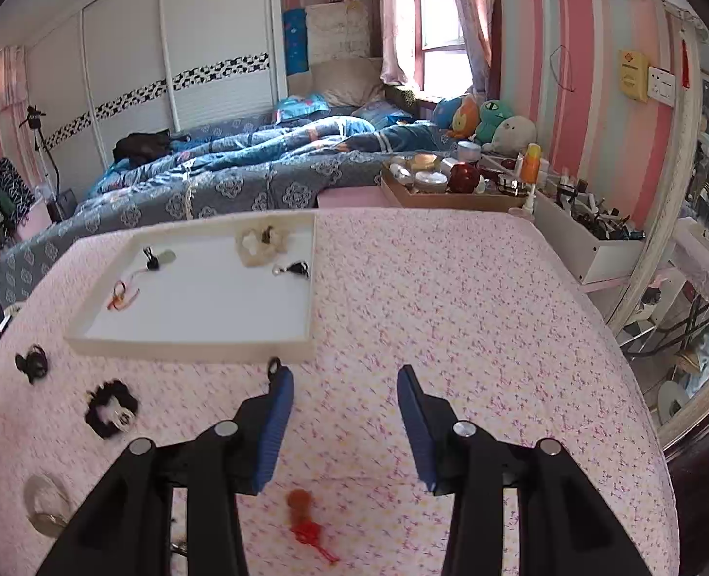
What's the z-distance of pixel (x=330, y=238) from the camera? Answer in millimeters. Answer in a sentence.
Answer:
The camera is 437mm from pixel (x=330, y=238).
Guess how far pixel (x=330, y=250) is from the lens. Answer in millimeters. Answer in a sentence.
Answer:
That's 412mm.
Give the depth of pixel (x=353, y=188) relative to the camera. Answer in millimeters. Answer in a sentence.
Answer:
It's about 806mm away.
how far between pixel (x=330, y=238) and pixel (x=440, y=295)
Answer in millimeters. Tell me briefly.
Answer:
Around 184mm, point to point.
